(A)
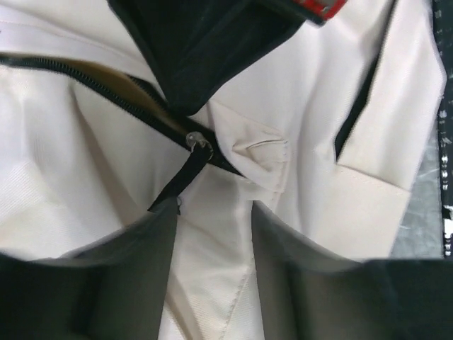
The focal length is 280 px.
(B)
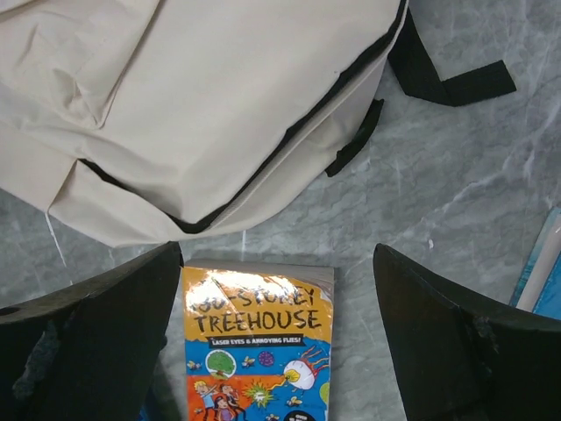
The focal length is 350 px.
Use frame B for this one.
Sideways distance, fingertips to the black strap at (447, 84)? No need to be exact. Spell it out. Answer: right: twelve centimetres
